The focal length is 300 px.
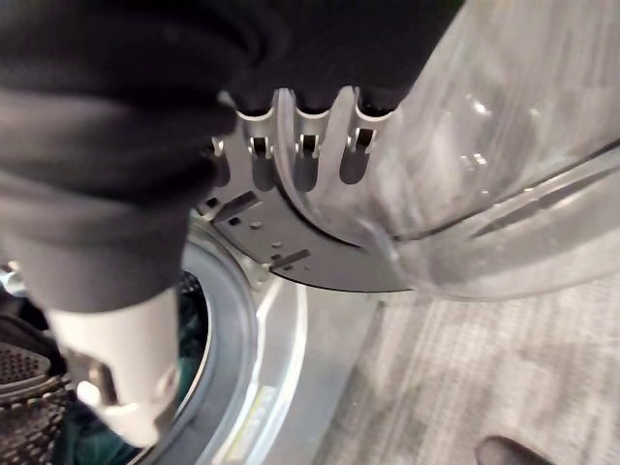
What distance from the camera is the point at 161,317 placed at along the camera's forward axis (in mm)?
73

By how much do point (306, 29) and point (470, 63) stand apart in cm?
18.5

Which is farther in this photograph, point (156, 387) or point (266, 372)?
point (266, 372)

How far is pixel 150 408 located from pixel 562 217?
0.290 metres

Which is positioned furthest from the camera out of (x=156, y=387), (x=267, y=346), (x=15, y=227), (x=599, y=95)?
(x=267, y=346)

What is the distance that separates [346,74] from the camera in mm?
75

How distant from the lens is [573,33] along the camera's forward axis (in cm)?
17.0

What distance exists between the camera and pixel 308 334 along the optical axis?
38.5 cm

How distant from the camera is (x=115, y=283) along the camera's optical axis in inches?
2.40

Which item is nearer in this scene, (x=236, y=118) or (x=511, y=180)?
(x=236, y=118)

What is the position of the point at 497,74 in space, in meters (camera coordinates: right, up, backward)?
(0.125, 0.113, -0.195)

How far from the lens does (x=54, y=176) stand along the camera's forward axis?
0.048m

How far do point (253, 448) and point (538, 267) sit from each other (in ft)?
1.130

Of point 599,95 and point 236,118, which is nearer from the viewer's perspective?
point 236,118

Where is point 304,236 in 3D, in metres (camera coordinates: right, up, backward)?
(0.001, 0.012, -0.267)

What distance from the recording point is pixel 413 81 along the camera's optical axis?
0.288 ft

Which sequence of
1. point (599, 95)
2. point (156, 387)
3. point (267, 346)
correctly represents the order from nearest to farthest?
1. point (156, 387)
2. point (599, 95)
3. point (267, 346)

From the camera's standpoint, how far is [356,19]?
0.062m

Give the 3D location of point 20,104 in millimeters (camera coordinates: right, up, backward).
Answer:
(-39, 20, -42)

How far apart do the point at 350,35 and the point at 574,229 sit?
10.03 inches

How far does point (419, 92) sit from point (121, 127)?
202mm

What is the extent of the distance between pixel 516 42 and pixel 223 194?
0.686ft

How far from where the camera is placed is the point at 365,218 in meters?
0.249
